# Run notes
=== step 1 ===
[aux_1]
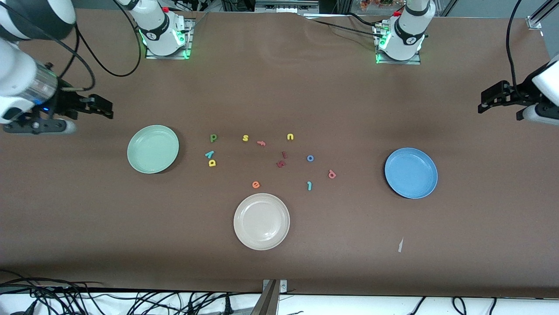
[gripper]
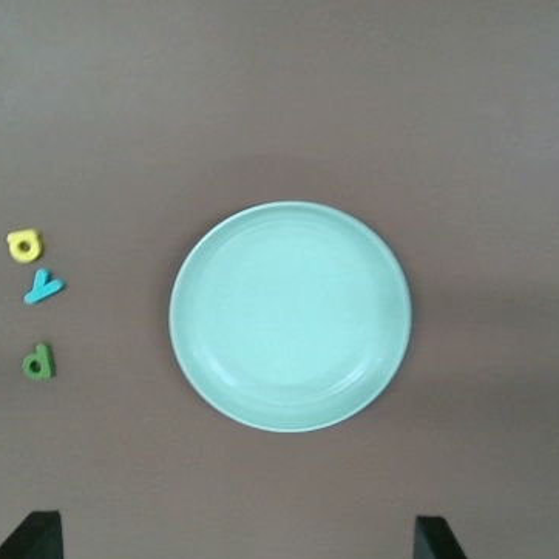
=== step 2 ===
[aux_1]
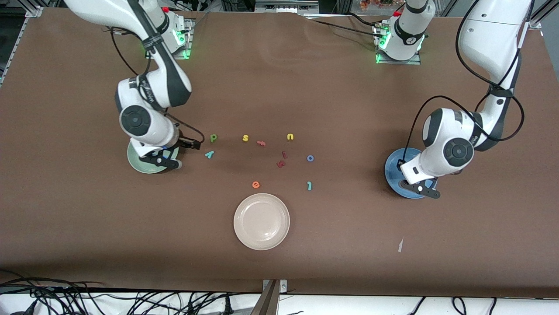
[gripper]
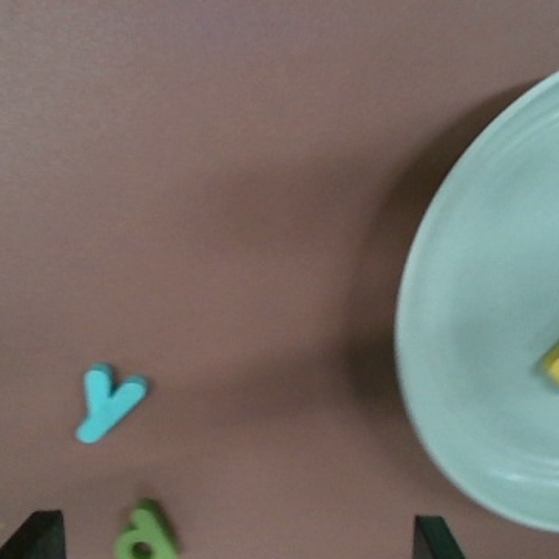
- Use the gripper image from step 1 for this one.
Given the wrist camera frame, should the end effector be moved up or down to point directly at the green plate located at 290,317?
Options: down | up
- up
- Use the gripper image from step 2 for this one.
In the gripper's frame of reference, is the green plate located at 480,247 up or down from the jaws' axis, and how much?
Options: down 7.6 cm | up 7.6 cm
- up 7.6 cm
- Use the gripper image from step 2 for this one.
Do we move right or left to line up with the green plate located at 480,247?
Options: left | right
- right
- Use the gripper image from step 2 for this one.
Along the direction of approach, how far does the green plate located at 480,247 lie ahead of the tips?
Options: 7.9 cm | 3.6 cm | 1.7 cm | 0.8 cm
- 7.9 cm
